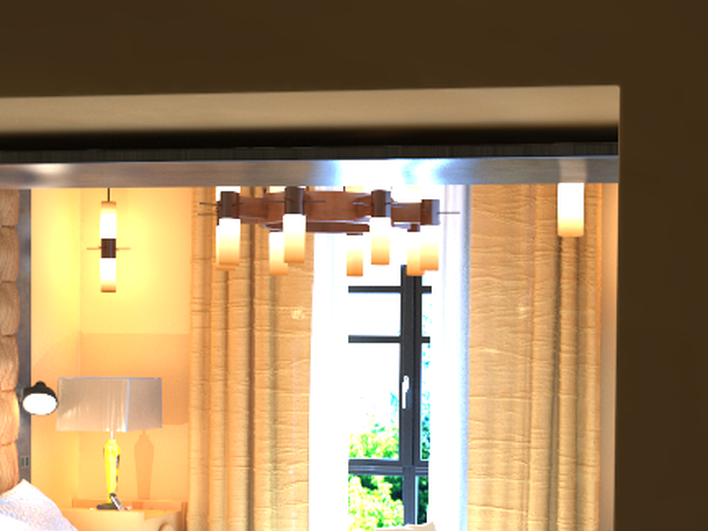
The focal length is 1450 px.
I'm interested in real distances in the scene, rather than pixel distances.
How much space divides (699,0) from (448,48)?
61 centimetres

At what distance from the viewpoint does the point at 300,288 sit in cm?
851

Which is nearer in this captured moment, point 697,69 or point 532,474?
point 697,69

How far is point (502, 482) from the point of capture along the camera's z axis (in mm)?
8137

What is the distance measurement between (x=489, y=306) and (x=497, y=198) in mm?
611

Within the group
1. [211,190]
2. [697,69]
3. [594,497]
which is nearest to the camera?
[697,69]

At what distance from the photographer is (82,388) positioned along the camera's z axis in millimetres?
8249

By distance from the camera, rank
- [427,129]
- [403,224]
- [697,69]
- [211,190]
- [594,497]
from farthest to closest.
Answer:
[211,190] → [594,497] → [403,224] → [427,129] → [697,69]

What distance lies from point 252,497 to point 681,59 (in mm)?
5596

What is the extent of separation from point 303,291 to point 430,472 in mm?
1286

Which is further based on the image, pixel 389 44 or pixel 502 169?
pixel 502 169

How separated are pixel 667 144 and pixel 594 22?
343mm

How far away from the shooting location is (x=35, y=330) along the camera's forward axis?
8.49 metres

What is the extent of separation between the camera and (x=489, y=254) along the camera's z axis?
823 centimetres

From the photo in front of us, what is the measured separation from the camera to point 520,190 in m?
8.22

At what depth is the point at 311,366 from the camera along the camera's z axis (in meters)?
8.47

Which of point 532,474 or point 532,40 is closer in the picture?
point 532,40

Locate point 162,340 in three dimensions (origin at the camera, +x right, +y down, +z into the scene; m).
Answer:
(-1.14, 0.46, 8.88)

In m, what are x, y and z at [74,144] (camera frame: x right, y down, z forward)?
(-0.86, -0.37, 4.67)

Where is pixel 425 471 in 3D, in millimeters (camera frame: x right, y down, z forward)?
(429, 1235, 8644)

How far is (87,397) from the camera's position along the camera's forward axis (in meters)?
8.23

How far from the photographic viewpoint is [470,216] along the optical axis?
27.5 ft

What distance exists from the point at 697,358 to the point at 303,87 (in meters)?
1.18
